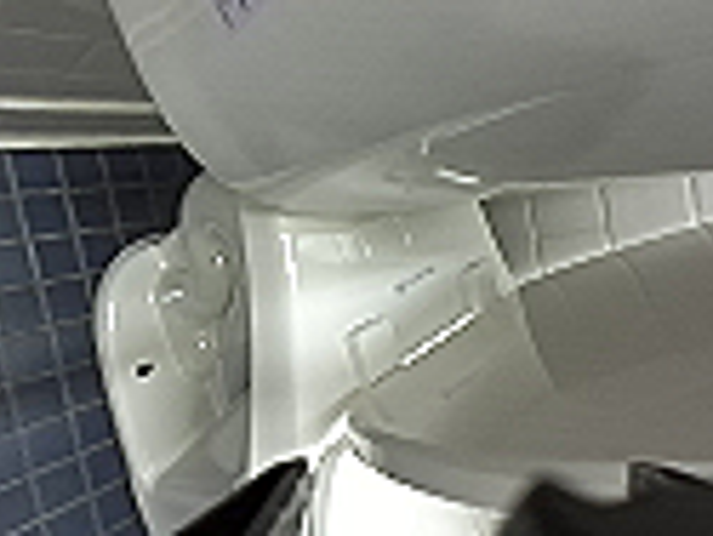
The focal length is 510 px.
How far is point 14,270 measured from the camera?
1.904ft

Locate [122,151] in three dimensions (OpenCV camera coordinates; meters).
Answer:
(-0.304, -0.152, 0.677)

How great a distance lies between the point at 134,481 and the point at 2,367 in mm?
196

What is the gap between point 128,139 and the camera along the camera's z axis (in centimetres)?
67.9

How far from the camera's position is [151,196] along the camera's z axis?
69.3cm

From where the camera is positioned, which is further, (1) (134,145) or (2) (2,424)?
(1) (134,145)

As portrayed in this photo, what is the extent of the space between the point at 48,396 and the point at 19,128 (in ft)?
1.001

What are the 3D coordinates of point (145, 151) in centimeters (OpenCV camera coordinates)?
(-28.2, -15.6, 69.6)

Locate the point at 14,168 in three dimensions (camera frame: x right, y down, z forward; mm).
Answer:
(-389, -113, 593)

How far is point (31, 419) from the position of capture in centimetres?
57.4

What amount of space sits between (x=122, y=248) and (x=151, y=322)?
10.4 cm

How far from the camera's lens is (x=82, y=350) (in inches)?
24.29

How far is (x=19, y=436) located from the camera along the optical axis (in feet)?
1.854

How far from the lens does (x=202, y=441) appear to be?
24.79 inches

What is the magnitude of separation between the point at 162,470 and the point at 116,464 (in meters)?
0.058

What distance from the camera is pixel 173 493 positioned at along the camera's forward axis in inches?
24.27

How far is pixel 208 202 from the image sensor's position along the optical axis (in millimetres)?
523

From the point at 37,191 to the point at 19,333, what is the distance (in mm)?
165

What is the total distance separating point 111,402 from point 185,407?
0.286 feet
